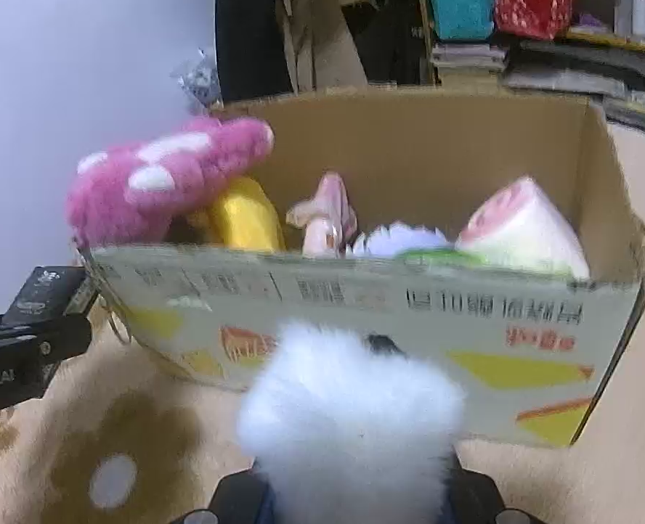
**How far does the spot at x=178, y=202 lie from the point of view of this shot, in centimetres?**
18.9 centimetres

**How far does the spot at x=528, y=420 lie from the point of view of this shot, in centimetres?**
16.7 centimetres

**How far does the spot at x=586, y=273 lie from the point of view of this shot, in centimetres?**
18.6 centimetres

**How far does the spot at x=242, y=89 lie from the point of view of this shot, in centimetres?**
111.7 centimetres

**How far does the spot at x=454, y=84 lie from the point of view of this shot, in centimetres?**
107.4 centimetres

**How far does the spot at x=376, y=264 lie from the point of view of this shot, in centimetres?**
13.4 centimetres

